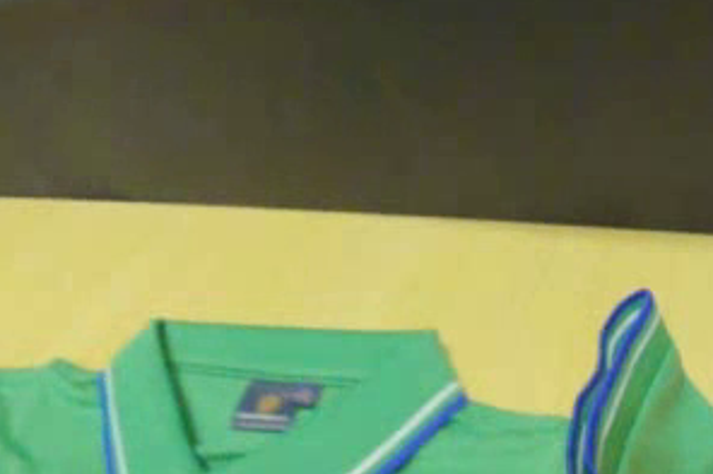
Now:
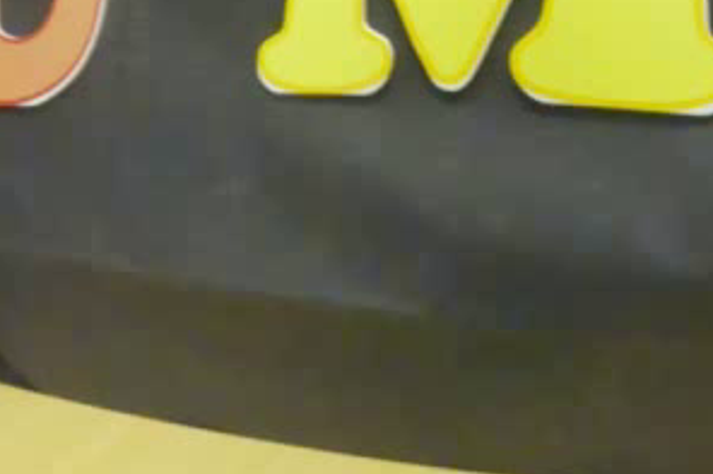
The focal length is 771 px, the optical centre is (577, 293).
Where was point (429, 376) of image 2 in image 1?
[344, 71]
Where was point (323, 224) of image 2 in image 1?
out of view
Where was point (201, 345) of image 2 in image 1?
[68, 87]
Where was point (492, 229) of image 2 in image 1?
out of view
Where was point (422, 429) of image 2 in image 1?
[352, 160]
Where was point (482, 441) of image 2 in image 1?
[440, 171]
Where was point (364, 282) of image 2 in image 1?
out of view
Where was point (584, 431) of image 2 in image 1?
[591, 143]
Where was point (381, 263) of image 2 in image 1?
out of view
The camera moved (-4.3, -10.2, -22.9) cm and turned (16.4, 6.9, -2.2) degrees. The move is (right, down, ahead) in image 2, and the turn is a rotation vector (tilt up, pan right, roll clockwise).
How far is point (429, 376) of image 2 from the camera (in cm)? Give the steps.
In image 1: (344, 71)
Lens distortion: too large to triangulate
Depth ≈ 59.9 cm
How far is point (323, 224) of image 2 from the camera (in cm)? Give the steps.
In image 1: out of view, so can't triangulate
Depth ≈ 55.7 cm
